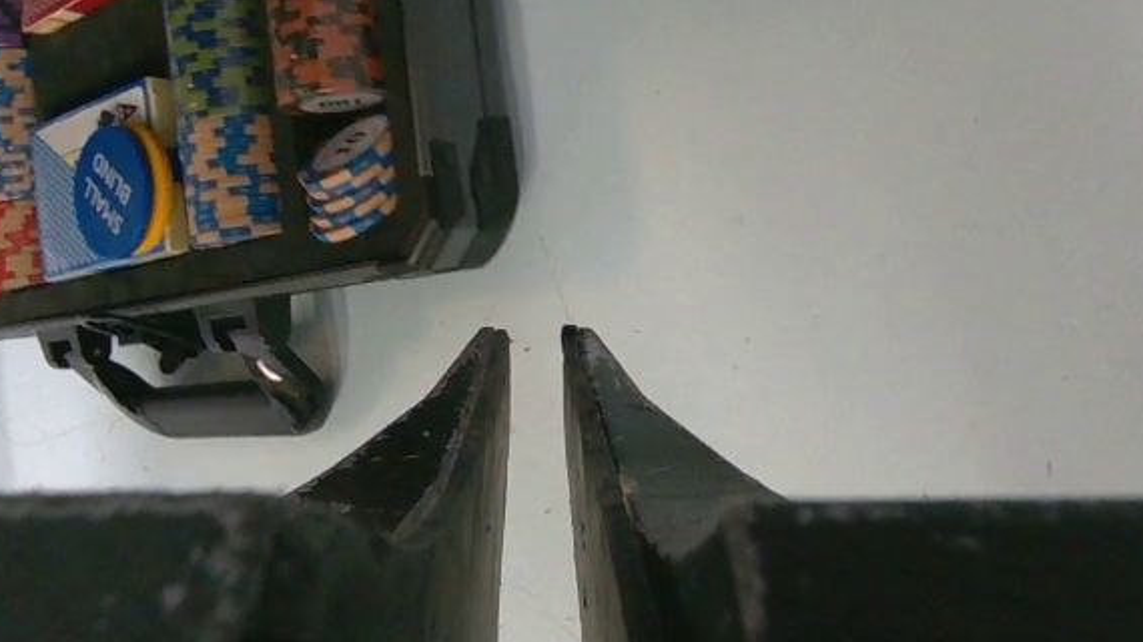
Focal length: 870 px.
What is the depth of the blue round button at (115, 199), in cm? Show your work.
Real size ≈ 4.8 cm
Edges: (115, 127), (115, 257)
Size in the image = 257 - 127 = 130 px
Depth = focal length · real size / size in the image = 870 · 4.8 / 130 = 32.1 cm
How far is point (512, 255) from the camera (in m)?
0.300
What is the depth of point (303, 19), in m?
0.261
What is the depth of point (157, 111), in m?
0.314
